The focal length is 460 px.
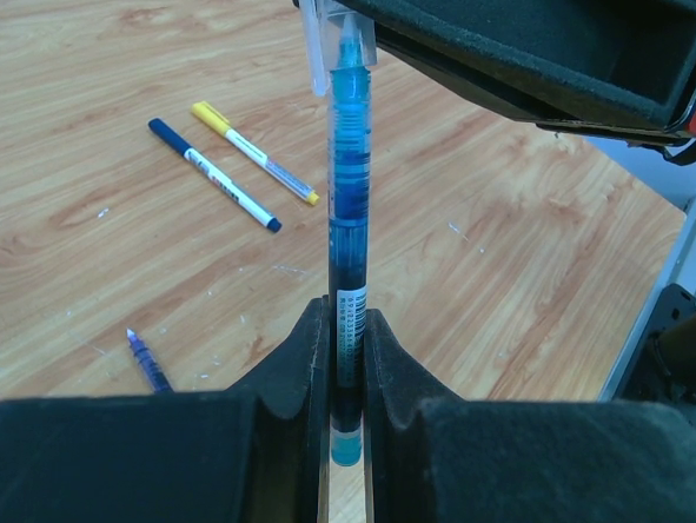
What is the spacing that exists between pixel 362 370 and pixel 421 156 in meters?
0.402

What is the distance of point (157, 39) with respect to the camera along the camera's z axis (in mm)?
450

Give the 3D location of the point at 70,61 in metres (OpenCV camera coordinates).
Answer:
(-0.244, -0.175, 0.399)

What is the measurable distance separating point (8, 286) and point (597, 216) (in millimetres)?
531

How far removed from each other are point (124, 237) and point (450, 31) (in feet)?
0.964

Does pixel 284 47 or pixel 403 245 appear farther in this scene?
pixel 284 47

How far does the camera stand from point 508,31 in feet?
0.302

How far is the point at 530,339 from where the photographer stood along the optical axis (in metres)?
0.374

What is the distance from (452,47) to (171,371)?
0.254 metres

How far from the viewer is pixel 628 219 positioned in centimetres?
51.2

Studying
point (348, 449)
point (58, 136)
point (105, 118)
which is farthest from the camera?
point (105, 118)

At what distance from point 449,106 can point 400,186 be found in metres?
0.165

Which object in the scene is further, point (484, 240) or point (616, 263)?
point (616, 263)

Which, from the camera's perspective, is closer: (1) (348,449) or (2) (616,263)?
(1) (348,449)

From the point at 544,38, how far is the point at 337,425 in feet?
0.298

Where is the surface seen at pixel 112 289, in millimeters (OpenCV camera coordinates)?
(-152, 18, 297)

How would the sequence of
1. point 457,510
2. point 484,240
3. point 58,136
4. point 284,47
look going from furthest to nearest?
point 284,47
point 484,240
point 58,136
point 457,510

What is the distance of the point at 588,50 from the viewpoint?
0.100 m

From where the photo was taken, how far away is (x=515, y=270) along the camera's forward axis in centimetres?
41.3

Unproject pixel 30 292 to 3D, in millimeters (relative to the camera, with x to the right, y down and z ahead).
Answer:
(-195, 19, 281)

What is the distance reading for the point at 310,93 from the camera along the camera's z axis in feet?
1.549

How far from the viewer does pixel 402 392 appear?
80 millimetres

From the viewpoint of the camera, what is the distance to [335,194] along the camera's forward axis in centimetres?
10.5
